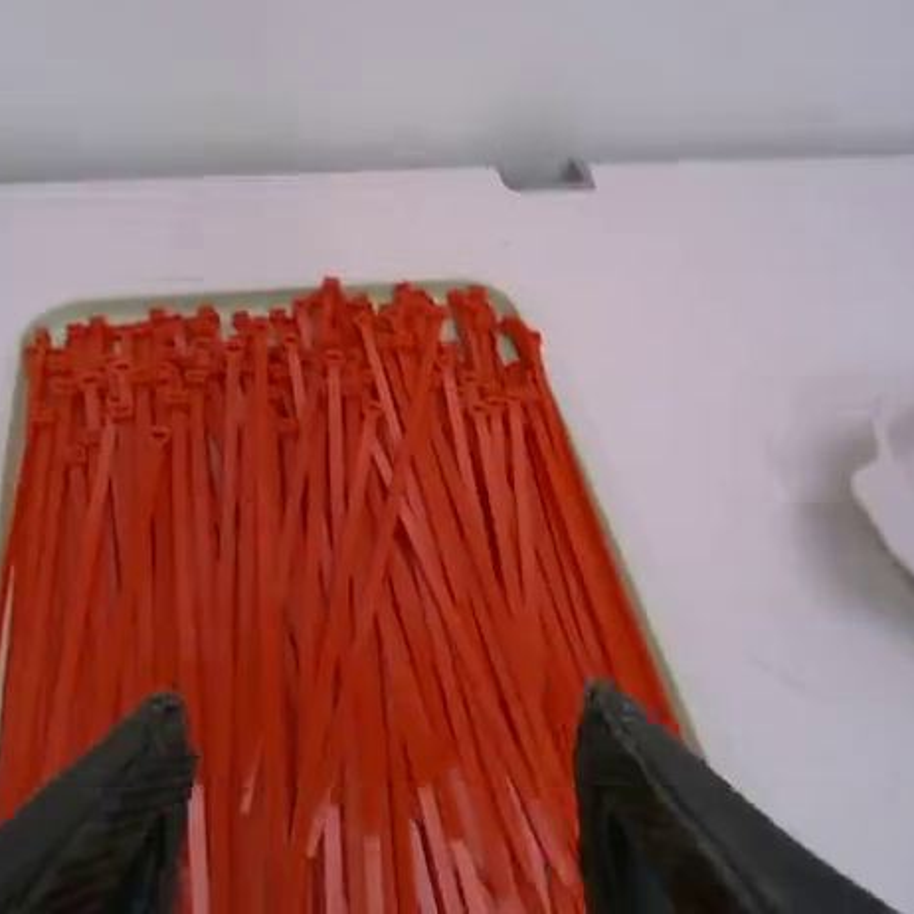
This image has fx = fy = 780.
The shallow white dish at pixel (897, 487): still ahead of the fingertips after they advance 6.2 in in the direction they face? Return a boolean.
Answer: True
how far left or right do the fingers have to go to be in line with the shallow white dish at pixel (897, 487)
Tell me briefly.
Answer: 8.9 in to the right, roughly.
